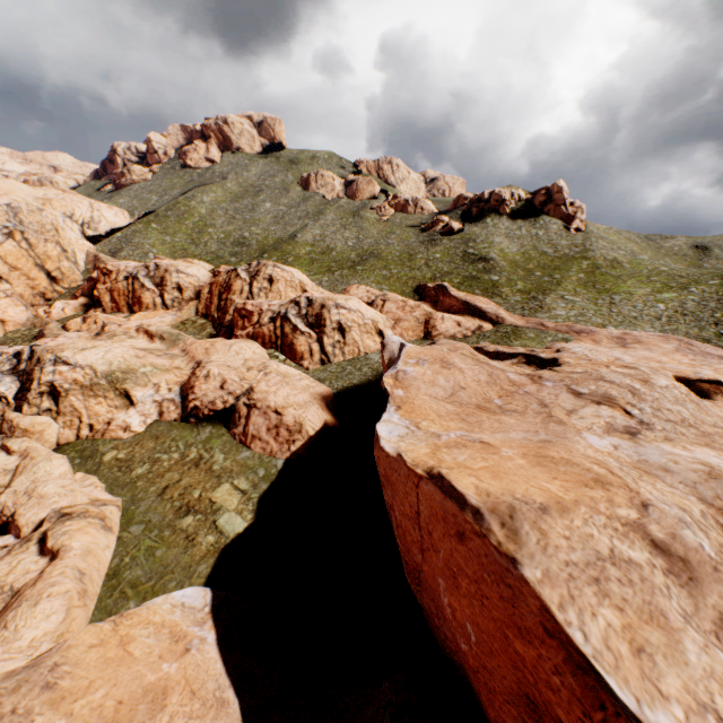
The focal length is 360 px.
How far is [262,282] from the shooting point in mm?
50250

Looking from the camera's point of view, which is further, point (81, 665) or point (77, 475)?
point (77, 475)

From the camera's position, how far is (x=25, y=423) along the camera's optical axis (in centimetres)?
2862

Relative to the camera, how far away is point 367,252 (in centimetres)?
7219

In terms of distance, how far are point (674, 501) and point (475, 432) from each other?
25.5 feet

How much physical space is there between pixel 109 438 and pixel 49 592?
17659 millimetres

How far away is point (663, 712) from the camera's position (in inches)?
287

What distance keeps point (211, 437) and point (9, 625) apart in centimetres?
1620

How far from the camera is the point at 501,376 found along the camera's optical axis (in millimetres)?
24578

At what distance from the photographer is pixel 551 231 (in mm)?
68562

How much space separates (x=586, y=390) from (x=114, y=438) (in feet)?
116

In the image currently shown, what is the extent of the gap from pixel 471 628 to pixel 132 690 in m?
11.4

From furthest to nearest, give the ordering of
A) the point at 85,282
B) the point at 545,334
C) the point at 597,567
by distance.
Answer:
the point at 85,282 > the point at 545,334 > the point at 597,567

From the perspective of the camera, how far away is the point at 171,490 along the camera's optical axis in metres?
25.0

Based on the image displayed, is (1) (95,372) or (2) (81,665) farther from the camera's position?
(1) (95,372)

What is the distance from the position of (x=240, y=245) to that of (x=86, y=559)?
233ft

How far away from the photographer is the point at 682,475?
49.8ft

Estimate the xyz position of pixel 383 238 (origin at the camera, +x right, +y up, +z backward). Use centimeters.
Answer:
(481, 2674, -7888)

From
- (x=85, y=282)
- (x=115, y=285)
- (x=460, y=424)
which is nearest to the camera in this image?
(x=460, y=424)

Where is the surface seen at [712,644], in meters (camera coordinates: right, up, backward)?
(8.69, -7.01, -8.95)

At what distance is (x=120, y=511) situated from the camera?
23.6 metres

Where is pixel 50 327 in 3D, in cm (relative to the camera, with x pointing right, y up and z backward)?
(-4280, 474, -4972)

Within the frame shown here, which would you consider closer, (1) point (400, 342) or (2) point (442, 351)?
(2) point (442, 351)
